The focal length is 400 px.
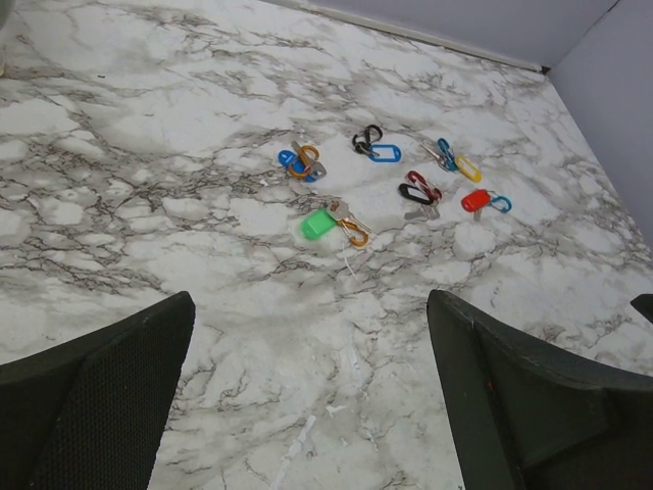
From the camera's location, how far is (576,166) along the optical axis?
0.68 m

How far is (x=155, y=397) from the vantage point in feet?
0.38

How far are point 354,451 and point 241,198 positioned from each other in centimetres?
24.4

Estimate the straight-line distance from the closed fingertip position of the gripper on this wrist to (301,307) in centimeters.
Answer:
21.0

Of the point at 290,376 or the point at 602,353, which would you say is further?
the point at 602,353

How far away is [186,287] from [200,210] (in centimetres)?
7.5

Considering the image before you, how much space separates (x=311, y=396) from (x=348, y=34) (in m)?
0.51

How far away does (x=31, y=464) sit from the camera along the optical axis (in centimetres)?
6.7

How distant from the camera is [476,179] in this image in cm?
54.2

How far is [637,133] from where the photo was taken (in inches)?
27.50

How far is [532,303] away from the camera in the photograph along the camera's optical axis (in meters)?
0.48

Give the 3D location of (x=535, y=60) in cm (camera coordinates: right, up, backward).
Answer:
(42.4, 39.2, -81.9)

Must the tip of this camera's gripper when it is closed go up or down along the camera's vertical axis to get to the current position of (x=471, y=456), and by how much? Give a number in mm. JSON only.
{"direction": "down", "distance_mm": 37}

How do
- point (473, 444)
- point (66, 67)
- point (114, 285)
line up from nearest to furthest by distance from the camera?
point (473, 444) → point (114, 285) → point (66, 67)

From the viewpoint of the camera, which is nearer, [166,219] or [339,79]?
[166,219]

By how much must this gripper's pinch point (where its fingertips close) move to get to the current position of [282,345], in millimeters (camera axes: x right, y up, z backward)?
(-33, -61, -185)

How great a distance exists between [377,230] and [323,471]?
237mm

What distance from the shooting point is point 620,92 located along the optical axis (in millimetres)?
723

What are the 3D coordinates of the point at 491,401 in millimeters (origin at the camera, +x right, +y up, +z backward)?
(38, -36, -94)

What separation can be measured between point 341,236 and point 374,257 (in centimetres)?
4.1

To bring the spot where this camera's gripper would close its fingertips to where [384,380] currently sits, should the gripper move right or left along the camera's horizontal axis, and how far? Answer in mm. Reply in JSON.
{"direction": "right", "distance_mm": 55}

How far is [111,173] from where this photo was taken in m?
0.34

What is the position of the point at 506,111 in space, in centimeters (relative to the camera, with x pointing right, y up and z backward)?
(29.8, 23.4, -67.0)

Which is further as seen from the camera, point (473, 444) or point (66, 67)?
point (66, 67)

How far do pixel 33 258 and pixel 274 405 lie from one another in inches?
8.24

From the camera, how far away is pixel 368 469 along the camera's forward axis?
31.5cm

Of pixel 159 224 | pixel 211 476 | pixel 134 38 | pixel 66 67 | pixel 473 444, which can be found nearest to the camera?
pixel 473 444
